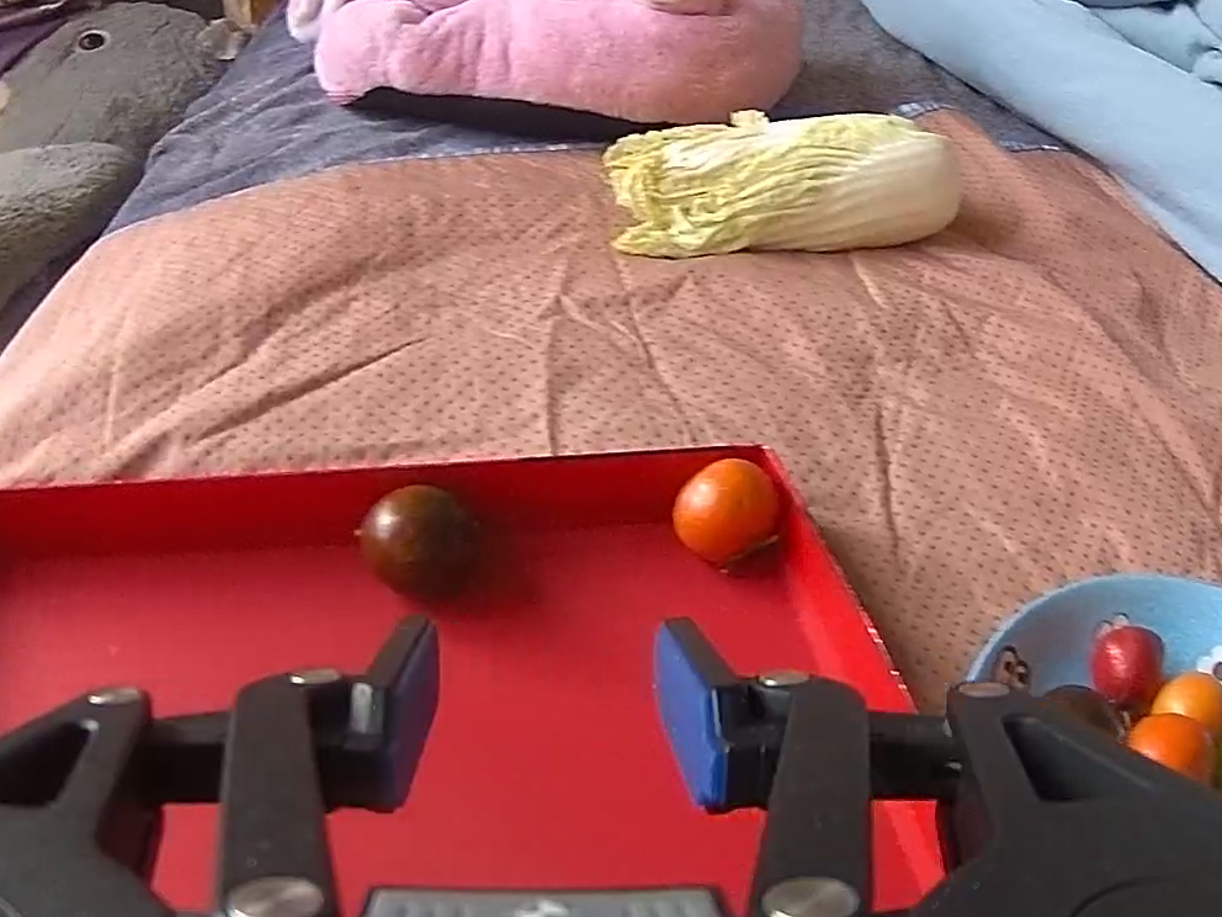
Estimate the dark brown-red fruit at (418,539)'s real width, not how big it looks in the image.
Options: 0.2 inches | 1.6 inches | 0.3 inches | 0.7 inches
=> 1.6 inches
